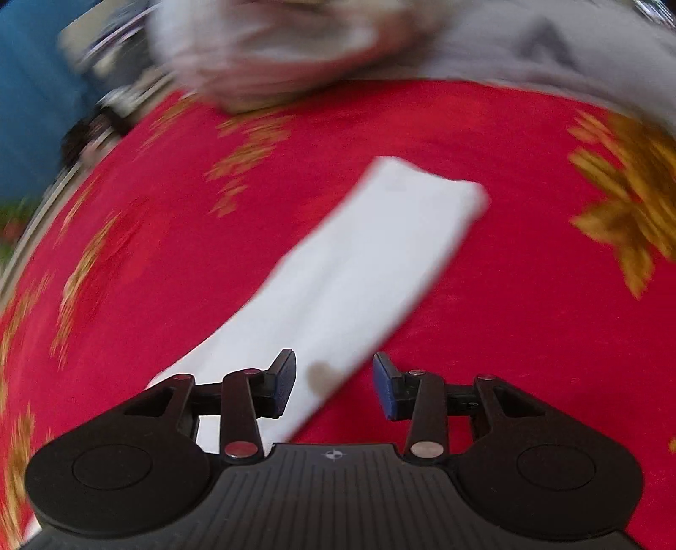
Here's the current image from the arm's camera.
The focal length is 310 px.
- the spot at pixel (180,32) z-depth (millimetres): 318
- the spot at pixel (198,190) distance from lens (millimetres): 415
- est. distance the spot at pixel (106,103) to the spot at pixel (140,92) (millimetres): 213
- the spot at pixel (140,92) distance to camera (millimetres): 1309
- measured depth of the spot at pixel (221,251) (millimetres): 312
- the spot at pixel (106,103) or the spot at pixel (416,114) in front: spot at pixel (416,114)
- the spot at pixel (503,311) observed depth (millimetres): 172
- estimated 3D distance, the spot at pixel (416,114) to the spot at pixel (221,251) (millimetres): 263
